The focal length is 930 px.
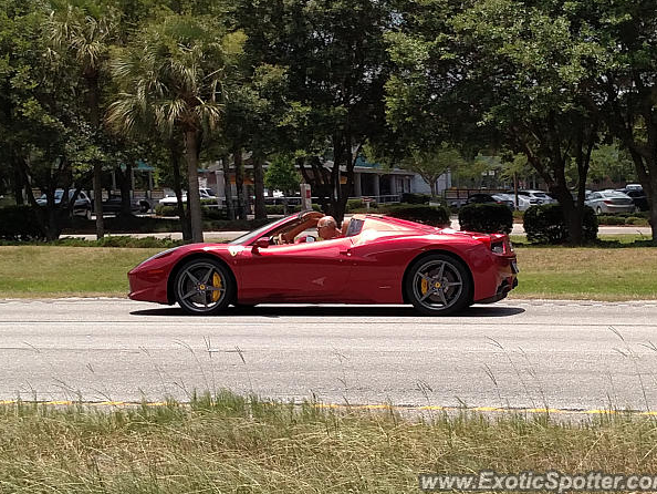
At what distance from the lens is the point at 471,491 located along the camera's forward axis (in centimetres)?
429

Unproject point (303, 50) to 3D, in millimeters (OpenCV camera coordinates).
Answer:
(-826, -6513, 30747)

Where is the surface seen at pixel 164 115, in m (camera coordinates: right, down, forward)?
(-4.55, -3.63, 25.69)

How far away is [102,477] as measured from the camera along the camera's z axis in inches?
181

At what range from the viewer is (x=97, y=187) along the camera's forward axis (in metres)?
32.8

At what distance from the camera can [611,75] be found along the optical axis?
2563 centimetres

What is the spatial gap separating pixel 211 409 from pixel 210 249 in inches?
247

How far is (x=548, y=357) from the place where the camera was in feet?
29.0

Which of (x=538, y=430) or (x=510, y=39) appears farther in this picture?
(x=510, y=39)

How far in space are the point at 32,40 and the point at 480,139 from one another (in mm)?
16557

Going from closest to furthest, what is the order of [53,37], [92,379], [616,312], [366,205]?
[92,379]
[616,312]
[53,37]
[366,205]

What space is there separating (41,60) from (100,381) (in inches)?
1069

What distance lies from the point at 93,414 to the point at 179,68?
2083 cm

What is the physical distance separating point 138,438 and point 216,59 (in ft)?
74.8

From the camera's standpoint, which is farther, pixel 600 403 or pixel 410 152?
pixel 410 152

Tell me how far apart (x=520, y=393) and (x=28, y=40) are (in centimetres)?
2968

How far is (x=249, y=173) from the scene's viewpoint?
2932 inches

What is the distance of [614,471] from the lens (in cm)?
460

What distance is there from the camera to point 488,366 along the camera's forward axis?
838 centimetres

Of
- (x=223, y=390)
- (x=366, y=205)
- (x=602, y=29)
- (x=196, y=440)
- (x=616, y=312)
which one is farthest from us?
(x=366, y=205)

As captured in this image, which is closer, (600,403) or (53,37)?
(600,403)

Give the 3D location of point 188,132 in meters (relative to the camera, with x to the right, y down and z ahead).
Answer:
(-4.13, -3.38, 27.34)

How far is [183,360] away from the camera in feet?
29.1
